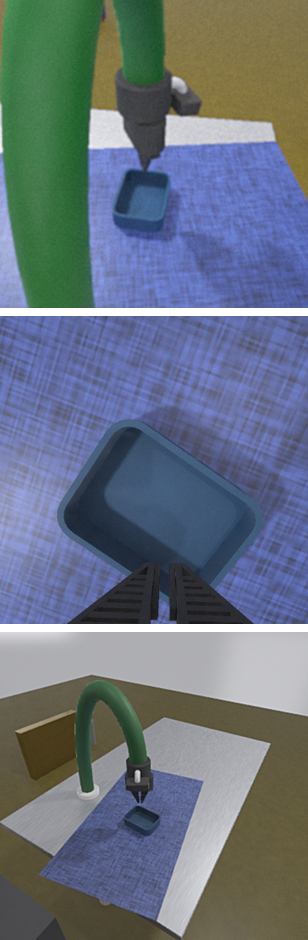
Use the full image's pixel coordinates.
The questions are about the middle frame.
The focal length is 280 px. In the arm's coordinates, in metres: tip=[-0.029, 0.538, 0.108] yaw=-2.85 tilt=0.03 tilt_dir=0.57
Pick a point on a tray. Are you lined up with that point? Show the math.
Tray: pixel (157, 507)
Spot straight below the gripper: (169, 507)
Gap right in the picture ≈ -0.009 m
Gap up in the picture ≈ -0.001 m
Picture right, in the arm's axes = (cos(yaw), sin(yaw)) = (cos(-2.85), sin(-2.85)) = (-0.958, -0.287)
Picture up, in the arm's axes = (-sin(yaw), cos(yaw)) = (0.287, -0.958)
Move = gap right · picture right + gap up · picture up = -0.009 · (-0.958, -0.287) + (-0.001) · (0.287, -0.958) = (0.008, 0.004) m
New position = tip + move = (-0.029, 0.538) + (0.008, 0.004) = (-0.021, 0.542) m
Length of the move = √(0.008² + 0.004²) = 0.009 m
Lined up (within 0.02 m)? 0.009 < 0.02, so yes
